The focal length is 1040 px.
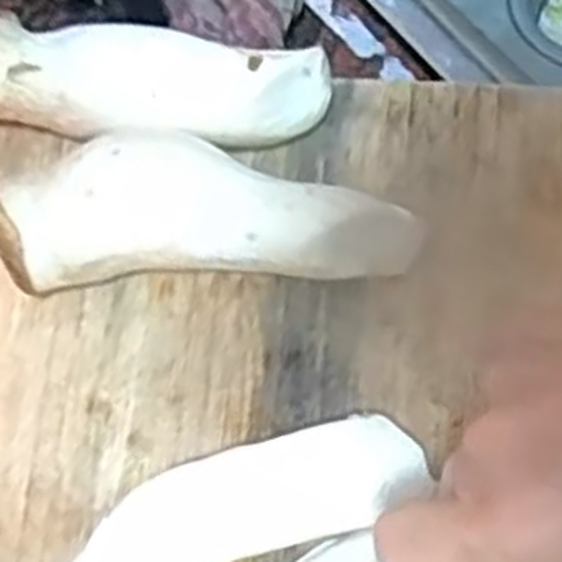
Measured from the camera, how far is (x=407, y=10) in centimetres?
47.1

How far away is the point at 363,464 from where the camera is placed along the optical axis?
0.36 meters

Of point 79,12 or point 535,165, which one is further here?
point 79,12

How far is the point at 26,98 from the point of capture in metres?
0.41

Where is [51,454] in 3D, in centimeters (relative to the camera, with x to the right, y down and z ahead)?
(-8.5, 6.5, 39.2)

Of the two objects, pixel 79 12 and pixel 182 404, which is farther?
pixel 79 12

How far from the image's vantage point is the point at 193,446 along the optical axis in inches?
15.21

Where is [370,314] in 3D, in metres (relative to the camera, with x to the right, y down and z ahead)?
(0.034, 0.013, 0.401)

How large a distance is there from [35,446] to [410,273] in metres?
0.16

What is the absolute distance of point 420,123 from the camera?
1.393ft

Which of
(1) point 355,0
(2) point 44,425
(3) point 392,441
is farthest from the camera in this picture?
(1) point 355,0

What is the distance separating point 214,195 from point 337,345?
0.07 metres

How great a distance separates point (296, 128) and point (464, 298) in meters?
0.09

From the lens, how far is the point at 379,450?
358 mm

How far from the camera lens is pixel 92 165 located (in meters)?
0.38

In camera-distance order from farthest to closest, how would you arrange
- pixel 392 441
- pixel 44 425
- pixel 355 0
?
pixel 355 0
pixel 44 425
pixel 392 441

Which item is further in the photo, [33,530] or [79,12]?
[79,12]

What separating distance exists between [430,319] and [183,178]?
106 millimetres

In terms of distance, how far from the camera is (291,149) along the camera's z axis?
16.82 inches

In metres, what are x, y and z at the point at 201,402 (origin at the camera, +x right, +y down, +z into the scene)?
(-0.030, 0.046, 0.393)

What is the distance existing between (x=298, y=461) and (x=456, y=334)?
8.0 centimetres

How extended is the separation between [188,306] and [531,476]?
189 mm

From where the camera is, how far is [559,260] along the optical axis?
39.6 centimetres
